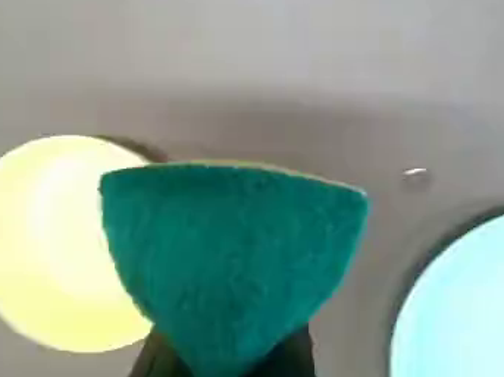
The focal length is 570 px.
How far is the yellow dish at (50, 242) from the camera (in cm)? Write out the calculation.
Actual size ≈ 11.6 cm
Edges: (56, 137), (56, 349)
Size in the image = 349 - 137 = 212 px
Distance = focal length × actual size / size in the image = 570 × 11.6 / 212 = 31.2 cm
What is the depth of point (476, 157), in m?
0.320
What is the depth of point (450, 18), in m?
0.307
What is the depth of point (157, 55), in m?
0.320
